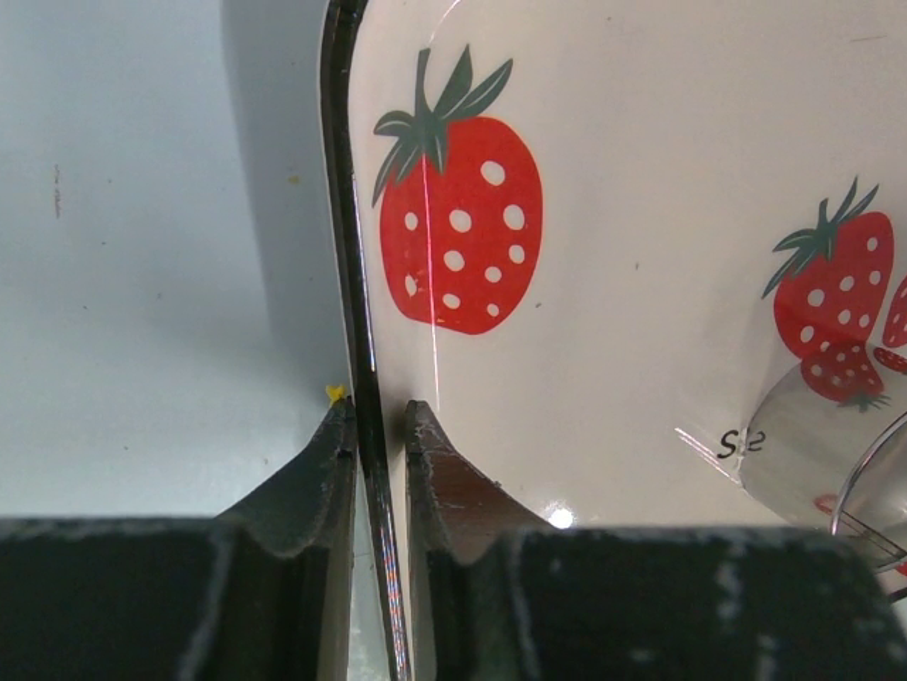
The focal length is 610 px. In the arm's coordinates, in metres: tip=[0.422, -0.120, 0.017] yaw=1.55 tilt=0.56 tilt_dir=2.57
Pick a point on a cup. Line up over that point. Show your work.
Cup: pixel (865, 454)
Going straight down, the gripper lands at: (377, 407)
Error right in the image ≈ 0.131 m
Error up in the image ≈ -0.020 m
Image right, in the arm's axes = (cos(yaw), sin(yaw)) = (cos(1.55), sin(1.55)) = (0.021, 1.000)
Image up, in the arm's axes = (-sin(yaw), cos(yaw)) = (-1.000, 0.021)
Move = error right × image right + error up × image up = 0.131 × (0.021, 1.000) + (-0.020) × (-1.000, 0.021) = (0.023, 0.131) m
New position = tip + move = (0.422, -0.120) + (0.023, 0.131) = (0.445, 0.011) m
Distance to move = √(0.023² + 0.131²) = 0.133 m
Already lined up (within 0.02 m)? 0.133 ≥ 0.02, so no
